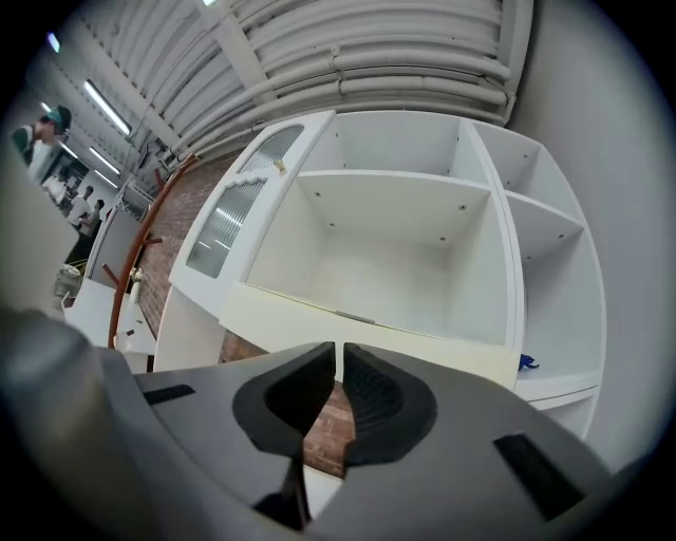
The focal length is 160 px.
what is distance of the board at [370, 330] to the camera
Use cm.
The distance between the lens and the board at [370, 330] is 17.5 centimetres.
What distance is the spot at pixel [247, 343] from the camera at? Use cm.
From the viewpoint of this photo, the spot at pixel [247, 343] is 52.9 centimetres away.
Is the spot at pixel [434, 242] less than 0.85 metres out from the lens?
yes
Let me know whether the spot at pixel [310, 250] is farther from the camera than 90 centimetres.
no
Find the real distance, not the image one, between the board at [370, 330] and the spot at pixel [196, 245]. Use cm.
The actual distance between the board at [370, 330] and the spot at pixel [196, 245] is close to 42.9 centimetres.
